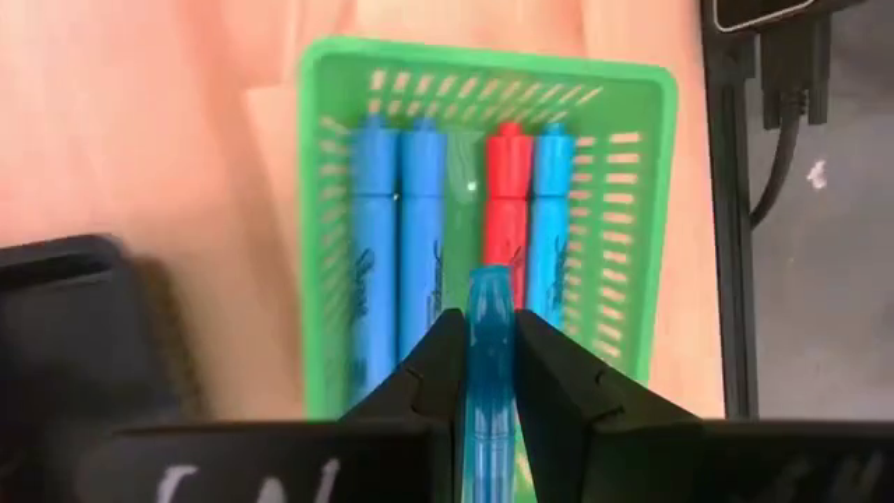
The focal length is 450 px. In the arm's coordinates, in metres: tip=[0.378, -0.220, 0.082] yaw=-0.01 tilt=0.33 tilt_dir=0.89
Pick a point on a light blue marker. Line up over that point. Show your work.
Light blue marker: at (488, 302)
Where the gripper would land: (440, 289)
Offset right in the picture ≈ -0.004 m
Offset up in the picture ≈ 0.009 m (measured parallel to the ground, though from here the point appears below the landing spot)
Picture right, in the arm's axes = (cos(yaw), sin(yaw)) = (cos(-0.01), sin(-0.01)) = (1.000, -0.010)
Picture up, in the arm's axes = (-sin(yaw), cos(yaw)) = (0.010, 1.000)
Move = offset right × picture right + offset up × picture up = -0.004 × (1.000, -0.010) + 0.009 × (0.010, 1.000) = (-0.004, 0.009) m
Goal = tip + move = (0.378, -0.220) + (-0.004, 0.009) = (0.374, -0.211) m
Length of the move = √((-0.004)² + 0.009²) = 0.010 m
Lined up before moving (within 0.02 m)? 0.010 < 0.02, so yes
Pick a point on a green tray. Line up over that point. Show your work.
Green tray: at (630, 210)
Where the gripper would land: (440, 289)
Offset right in the picture ≈ 0.063 m
Offset up in the picture ≈ 0.030 m
Picture right, in the arm's axes = (cos(yaw), sin(yaw)) = (cos(-0.01), sin(-0.01)) = (1.000, -0.010)
Picture up, in the arm's axes = (-sin(yaw), cos(yaw)) = (0.010, 1.000)
Move = offset right × picture right + offset up × picture up = 0.063 × (1.000, -0.010) + 0.030 × (0.010, 1.000) = (0.063, 0.029) m
Goal = tip + move = (0.378, -0.220) + (0.063, 0.029) = (0.441, -0.191) m
Length of the move = √(0.063² + 0.029²) = 0.069 m
Lined up before moving (within 0.02 m)? 0.069 ≥ 0.02, so no
